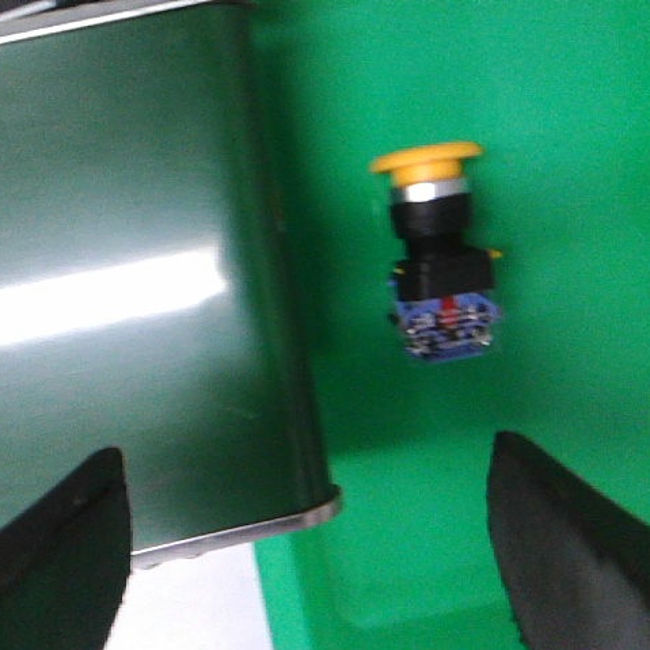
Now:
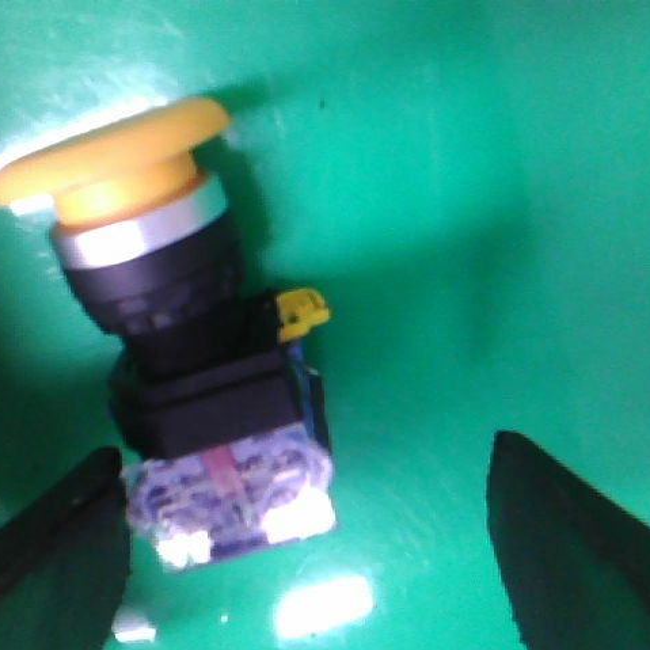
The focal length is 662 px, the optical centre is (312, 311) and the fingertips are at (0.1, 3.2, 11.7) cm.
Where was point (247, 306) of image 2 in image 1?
[467, 247]
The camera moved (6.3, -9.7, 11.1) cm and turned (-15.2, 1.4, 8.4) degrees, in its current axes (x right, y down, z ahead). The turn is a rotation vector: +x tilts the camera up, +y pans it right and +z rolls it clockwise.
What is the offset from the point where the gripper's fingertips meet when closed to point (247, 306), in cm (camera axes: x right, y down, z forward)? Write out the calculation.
Match in image 1: (467, 247)
Lens distortion: small
Without the rotation = (467, 247) rotated by (15.2, -1.4, -8.4) degrees = (435, 39)
Disparity in y = 39 − 306 = -267 px
Pixels from centre = 39 − 311 = -272 px
Depth = (focal length × move down − pixels from centre × move ahead) ÷ disparity = (662 × (-9.7) − (-272) × 11.1) ÷ (-267) = (-6421.4 − (-3019.2)) ÷ (-267) = -3402.2 ÷ (-267) = 12.7 cm
Right of the camera = (x − centre x) × depth ÷ focal length = (247 − 312) × 12.7 ÷ 662 = -1.2 cm
Down from the camera = (y − centre y) × depth ÷ focal length = (306 − 311) × 12.7 ÷ 662 = -0.1 cm
From the fingertips = (right, down, depth) − fingertips = (-1.2, -0.1, 12.7) − (0.1, 3.2, 11.7) = (-1.3, -3.3, 1.0) cm
Between the fingers? no
